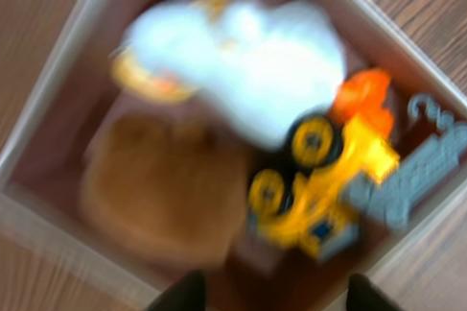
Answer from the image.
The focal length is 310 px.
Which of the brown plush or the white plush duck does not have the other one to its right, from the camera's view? The white plush duck.
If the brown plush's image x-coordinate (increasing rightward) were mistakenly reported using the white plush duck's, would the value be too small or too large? Too large.
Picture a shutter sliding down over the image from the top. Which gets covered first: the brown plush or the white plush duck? The white plush duck.
